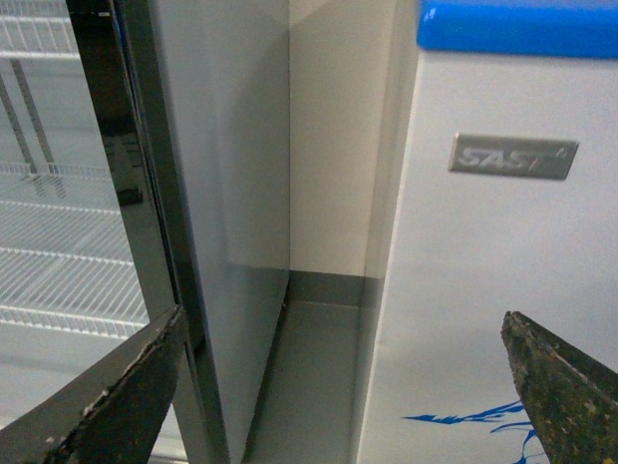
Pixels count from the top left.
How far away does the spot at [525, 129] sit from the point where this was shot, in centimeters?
Along the camera's viewing axis, the spot at [525, 129] is 23.7 centimeters out.
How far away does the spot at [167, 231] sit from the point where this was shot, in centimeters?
Along the camera's viewing axis, the spot at [167, 231] is 34.1 centimeters out.
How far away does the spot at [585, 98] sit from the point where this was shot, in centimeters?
Along the camera's viewing axis, the spot at [585, 98] is 22.4 centimeters out.
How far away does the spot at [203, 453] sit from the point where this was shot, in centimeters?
Along the camera's viewing axis, the spot at [203, 453] is 51.7 centimeters out.
